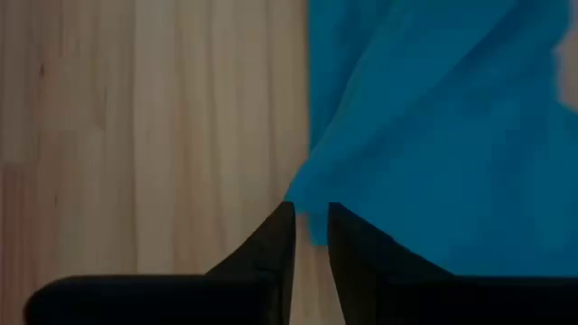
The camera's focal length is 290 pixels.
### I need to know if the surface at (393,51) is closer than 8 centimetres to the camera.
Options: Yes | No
No

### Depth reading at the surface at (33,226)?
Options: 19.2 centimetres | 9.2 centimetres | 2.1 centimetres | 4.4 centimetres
19.2 centimetres

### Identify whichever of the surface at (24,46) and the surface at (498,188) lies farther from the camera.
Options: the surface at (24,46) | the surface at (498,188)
the surface at (24,46)

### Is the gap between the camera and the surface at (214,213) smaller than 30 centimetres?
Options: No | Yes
Yes

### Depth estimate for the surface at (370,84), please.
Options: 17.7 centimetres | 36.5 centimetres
17.7 centimetres

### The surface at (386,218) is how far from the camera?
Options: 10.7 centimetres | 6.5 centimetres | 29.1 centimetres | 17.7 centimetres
17.7 centimetres

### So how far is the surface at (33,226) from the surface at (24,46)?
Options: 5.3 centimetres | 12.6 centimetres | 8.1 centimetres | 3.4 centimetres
12.6 centimetres

